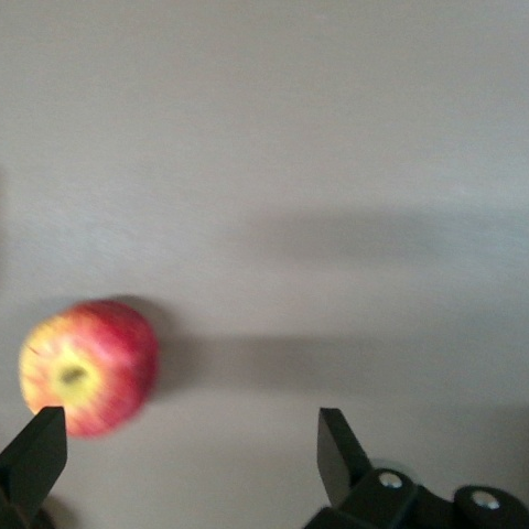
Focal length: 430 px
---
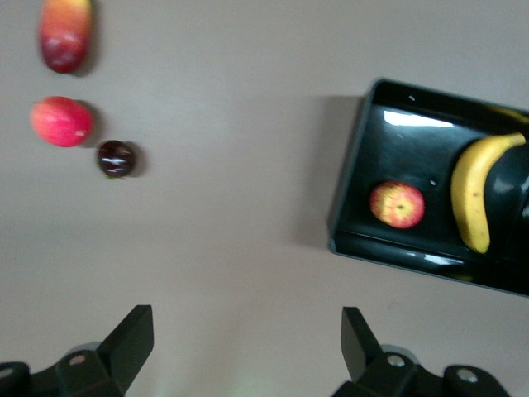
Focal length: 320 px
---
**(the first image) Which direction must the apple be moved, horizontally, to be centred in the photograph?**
Right.

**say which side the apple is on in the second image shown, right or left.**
Right.

